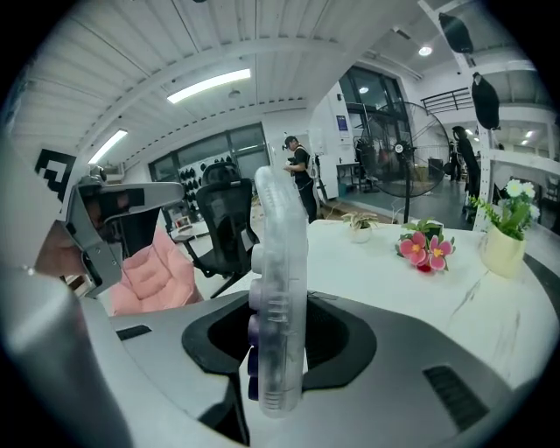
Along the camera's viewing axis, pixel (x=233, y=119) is 2.55 m out.
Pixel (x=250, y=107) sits 2.48 m from the camera.
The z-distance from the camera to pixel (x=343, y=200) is 2.71 m.
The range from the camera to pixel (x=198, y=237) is 3.31 m.
